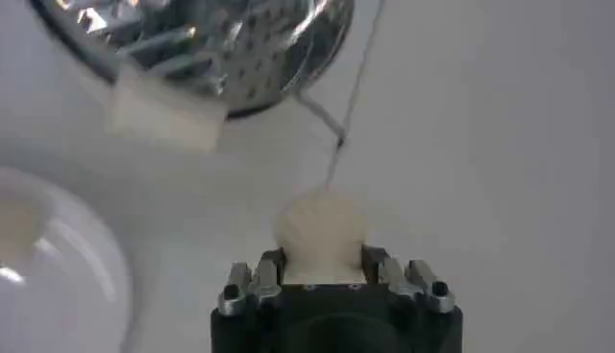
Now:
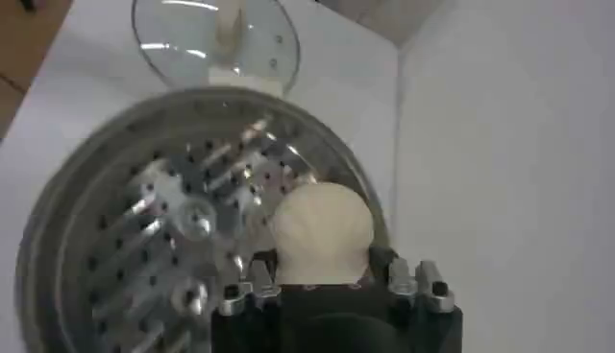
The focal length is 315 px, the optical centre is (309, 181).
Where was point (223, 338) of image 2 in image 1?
on the gripper
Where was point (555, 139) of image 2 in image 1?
out of view
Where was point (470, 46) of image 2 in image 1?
out of view
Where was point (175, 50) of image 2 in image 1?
out of view
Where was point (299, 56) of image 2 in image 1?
out of view
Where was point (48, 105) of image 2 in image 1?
out of view
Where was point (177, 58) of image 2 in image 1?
out of view
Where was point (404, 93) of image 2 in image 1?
out of view
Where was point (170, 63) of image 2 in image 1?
out of view
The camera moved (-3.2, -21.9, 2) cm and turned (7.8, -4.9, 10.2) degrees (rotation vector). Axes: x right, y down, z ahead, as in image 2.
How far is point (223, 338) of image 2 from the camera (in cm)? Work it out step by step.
Match in image 1: it moves with the camera, so can't triangulate
Depth ≈ 11.4 cm
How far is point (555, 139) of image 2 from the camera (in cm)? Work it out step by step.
Match in image 1: out of view, so can't triangulate
Depth ≈ 39.0 cm
